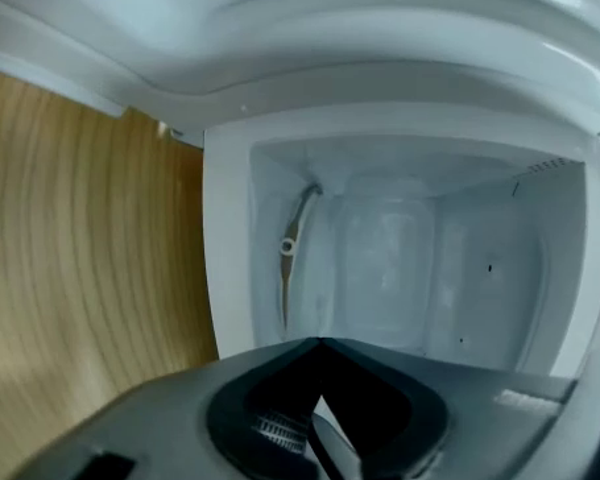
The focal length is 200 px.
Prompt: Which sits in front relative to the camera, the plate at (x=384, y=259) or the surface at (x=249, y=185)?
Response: the surface at (x=249, y=185)

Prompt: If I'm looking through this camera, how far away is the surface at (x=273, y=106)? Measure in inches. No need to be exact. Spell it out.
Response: three inches

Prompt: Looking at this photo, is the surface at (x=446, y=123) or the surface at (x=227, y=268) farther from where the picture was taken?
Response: the surface at (x=227, y=268)

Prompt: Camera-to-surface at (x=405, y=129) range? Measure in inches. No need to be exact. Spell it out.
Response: three inches

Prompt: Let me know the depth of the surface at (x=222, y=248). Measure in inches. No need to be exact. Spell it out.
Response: four inches

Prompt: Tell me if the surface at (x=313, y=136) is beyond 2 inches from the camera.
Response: yes

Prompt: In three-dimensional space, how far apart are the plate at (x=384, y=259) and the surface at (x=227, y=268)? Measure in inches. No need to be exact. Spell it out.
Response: eleven inches

